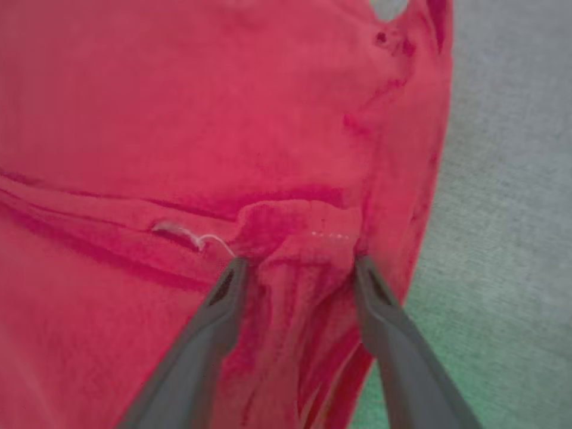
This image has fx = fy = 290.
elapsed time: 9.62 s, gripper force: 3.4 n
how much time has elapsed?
9.62 s

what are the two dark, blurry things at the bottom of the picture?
they look like the fingers of a gripper.

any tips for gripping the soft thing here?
pinch a raised fold and lift slowly so it doesn't slip or snag.

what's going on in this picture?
two dark gripper fingers are at a fold of crumpled red fabric lying on a grey-green surface.

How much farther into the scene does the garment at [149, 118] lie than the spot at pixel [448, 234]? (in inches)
0.8 in.

